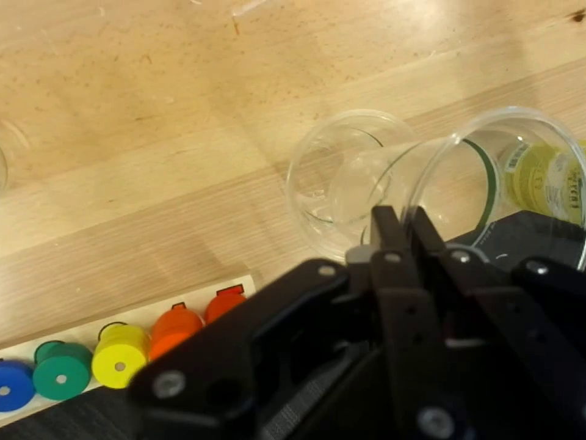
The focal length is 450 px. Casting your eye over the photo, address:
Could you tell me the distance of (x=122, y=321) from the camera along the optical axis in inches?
13.86

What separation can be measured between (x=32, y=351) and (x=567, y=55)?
0.50 metres

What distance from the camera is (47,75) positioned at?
32.2 cm

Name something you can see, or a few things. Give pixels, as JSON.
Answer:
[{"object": "clear cup", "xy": [510, 131]}]

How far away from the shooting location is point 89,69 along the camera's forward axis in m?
0.33

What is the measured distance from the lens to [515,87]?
38.5 cm

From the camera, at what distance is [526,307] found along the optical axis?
0.09 m

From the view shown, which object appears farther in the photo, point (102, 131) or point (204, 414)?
point (102, 131)

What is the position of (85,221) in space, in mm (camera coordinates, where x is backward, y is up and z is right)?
(-342, -1, -151)

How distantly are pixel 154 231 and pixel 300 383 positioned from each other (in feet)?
0.87

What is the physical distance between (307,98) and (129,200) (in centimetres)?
15.6

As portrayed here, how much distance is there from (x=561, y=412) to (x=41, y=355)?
351 millimetres

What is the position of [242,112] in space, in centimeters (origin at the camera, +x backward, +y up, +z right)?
(-34.8, 8.2, -3.8)

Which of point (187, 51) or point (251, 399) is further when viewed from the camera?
point (187, 51)

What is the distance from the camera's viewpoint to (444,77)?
1.220 ft

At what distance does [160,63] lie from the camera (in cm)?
33.3

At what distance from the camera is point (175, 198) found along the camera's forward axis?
350 mm
